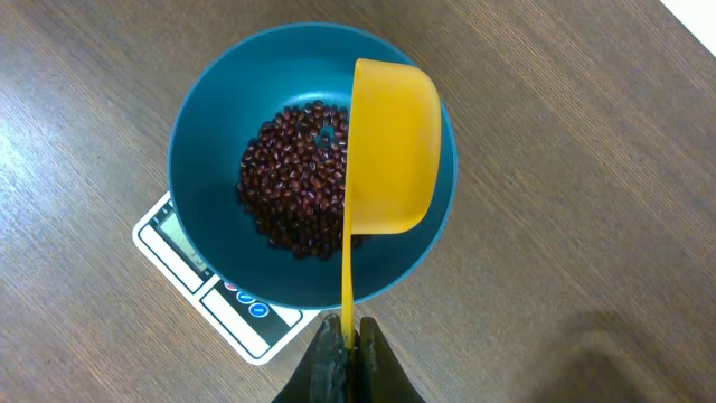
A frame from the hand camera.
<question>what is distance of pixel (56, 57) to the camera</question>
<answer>0.312 meters</answer>
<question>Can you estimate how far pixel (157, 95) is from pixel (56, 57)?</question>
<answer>0.094 meters</answer>
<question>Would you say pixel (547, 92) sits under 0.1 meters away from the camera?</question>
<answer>no</answer>
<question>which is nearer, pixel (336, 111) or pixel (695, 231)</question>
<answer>pixel (336, 111)</answer>
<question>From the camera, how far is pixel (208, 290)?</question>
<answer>0.290 meters</answer>
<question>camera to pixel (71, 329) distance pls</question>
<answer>0.302 meters</answer>
